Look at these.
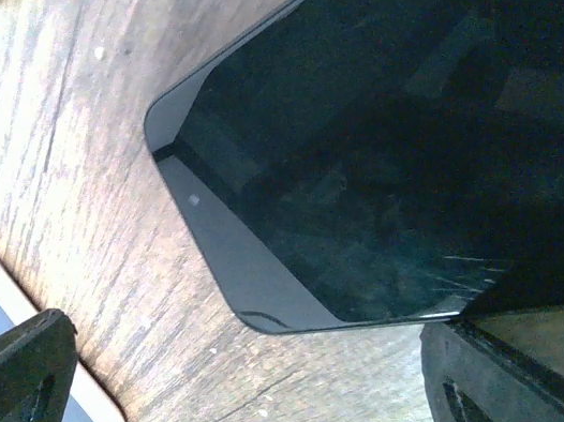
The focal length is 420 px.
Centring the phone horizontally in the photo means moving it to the left.
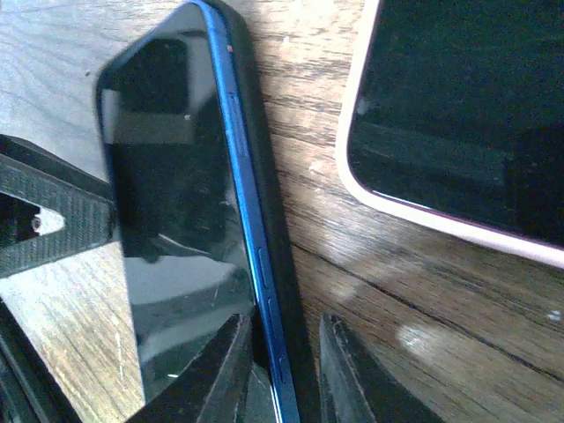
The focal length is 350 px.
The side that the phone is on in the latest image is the left.
